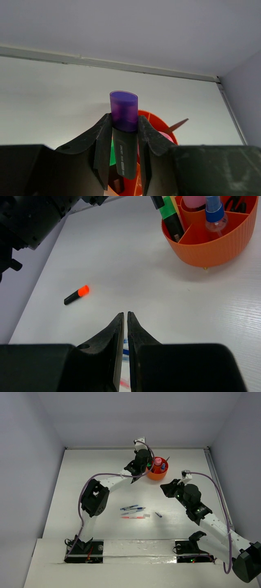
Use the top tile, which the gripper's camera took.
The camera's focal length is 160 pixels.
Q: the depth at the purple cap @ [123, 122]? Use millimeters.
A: approx. 136 millimeters
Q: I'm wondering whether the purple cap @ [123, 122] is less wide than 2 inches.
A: yes
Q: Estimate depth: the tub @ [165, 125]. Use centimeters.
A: approx. 29.2 centimeters
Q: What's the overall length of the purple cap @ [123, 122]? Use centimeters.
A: approx. 3.6 centimeters
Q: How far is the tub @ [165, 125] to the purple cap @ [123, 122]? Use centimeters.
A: approx. 17.2 centimeters
